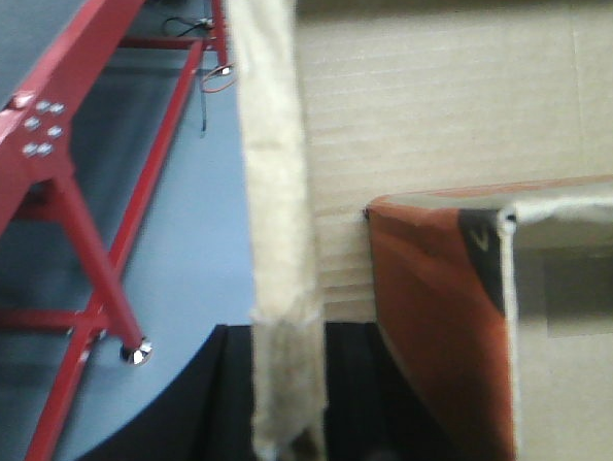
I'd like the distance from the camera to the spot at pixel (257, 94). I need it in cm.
8 cm
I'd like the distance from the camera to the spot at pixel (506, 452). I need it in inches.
5 in
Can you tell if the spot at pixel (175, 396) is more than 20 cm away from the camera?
nope
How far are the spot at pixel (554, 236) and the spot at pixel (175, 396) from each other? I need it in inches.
6 in
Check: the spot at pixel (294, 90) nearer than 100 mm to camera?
yep
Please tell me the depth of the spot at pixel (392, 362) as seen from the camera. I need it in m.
0.09 m
